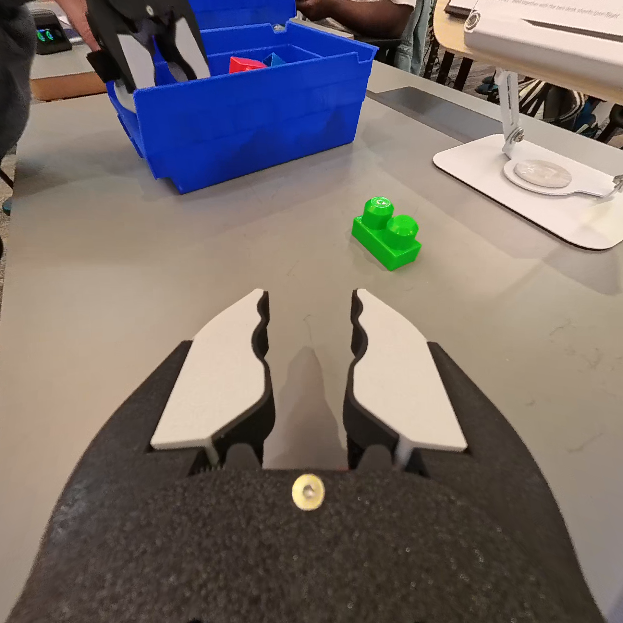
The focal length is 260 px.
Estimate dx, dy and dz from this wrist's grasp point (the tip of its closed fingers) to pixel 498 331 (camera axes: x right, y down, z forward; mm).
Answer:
(148, 25, 62)

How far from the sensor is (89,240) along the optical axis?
265 millimetres

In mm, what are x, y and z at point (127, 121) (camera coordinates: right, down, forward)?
(-212, -218, 301)

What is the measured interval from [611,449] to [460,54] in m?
0.365

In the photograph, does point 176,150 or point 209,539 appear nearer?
point 209,539

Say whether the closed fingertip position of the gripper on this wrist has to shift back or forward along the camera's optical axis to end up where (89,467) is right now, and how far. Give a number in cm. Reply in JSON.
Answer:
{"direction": "back", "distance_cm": 8.7}

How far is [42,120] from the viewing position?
438 millimetres

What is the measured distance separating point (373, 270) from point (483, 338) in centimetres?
10.4

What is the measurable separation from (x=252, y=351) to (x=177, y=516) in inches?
1.85

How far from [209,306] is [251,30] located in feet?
1.471

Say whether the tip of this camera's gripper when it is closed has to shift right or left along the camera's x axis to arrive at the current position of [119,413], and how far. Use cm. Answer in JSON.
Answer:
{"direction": "left", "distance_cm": 4.9}

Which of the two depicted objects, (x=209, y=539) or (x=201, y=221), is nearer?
(x=209, y=539)

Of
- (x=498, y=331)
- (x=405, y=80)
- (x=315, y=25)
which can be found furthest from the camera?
(x=315, y=25)

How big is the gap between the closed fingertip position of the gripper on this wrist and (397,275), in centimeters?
12.6

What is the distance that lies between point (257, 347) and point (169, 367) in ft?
0.093

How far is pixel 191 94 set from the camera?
24.5 centimetres

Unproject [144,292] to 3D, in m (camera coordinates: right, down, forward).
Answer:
(-0.145, -0.016, 0.226)

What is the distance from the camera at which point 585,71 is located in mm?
195

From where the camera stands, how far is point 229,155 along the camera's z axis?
0.309 meters

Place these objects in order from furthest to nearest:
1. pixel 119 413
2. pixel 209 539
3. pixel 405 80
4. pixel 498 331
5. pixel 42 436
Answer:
pixel 405 80
pixel 498 331
pixel 42 436
pixel 119 413
pixel 209 539

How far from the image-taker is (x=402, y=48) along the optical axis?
1.053 metres

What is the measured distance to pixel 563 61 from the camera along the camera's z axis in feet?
0.657

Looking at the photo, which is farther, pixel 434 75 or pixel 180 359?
pixel 434 75

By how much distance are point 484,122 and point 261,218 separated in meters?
0.434

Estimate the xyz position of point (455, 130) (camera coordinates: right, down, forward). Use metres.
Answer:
(0.232, -0.291, 0.421)

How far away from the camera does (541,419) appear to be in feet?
0.549

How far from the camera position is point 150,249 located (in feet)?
0.850
